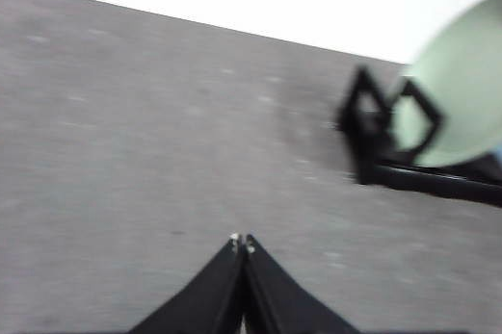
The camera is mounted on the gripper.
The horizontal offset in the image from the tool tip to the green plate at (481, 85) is twenty-three centimetres right.
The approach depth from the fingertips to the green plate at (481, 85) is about thirty-one centimetres.
